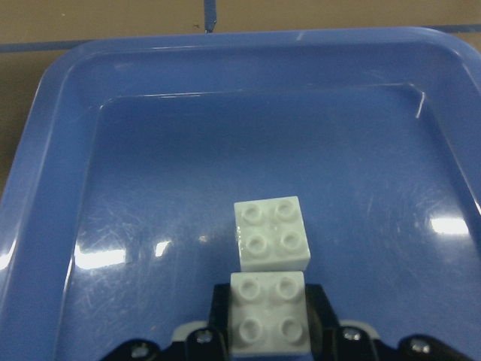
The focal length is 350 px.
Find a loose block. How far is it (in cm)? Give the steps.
Pixel: (270, 232)
Edges: (237, 240), (305, 232)
Span in pixels = √((305 − 237)² + (240 − 232)²) = 68 px
Actual span ≈ 3.2 cm
Depth = focal length × actual span / span in pixels = 350 × 3.2 / 68 = 16.5 cm
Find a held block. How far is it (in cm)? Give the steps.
Pixel: (269, 312)
Edges: (228, 315), (306, 312)
Span in pixels = √((306 − 228)² + (315 − 312)²) = 78 px
Actual span ≈ 3.0 cm
Depth = focal length × actual span / span in pixels = 350 × 3.0 / 78 = 13.5 cm
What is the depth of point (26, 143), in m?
0.176
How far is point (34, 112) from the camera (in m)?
0.187
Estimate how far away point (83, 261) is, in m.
0.176
